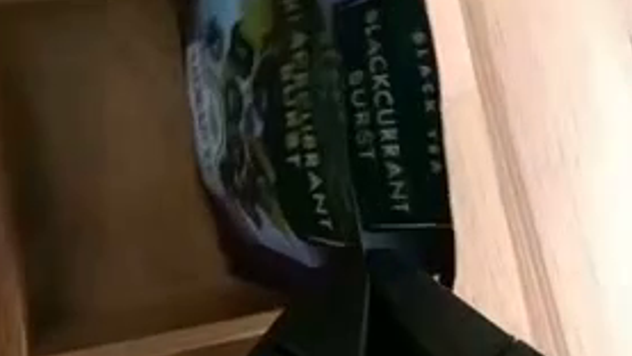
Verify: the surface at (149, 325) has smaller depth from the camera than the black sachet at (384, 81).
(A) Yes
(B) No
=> (B) No
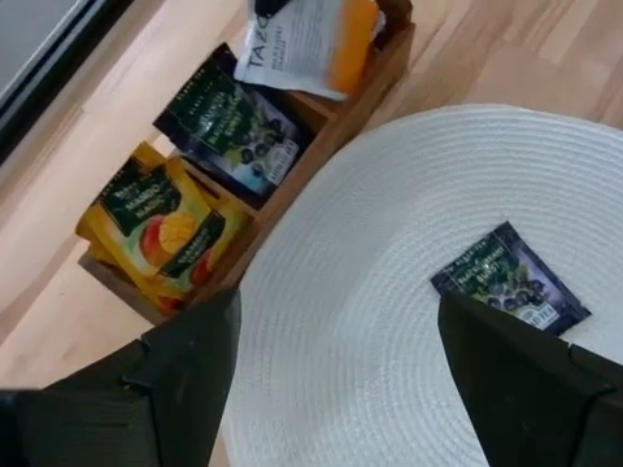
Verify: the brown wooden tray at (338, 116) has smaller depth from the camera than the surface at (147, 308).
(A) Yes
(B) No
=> (B) No
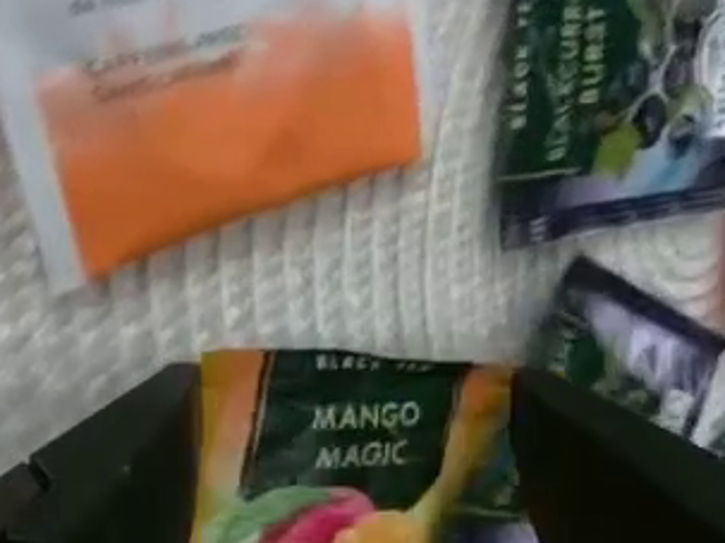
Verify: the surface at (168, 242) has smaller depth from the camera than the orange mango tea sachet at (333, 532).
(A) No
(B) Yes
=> (B) Yes
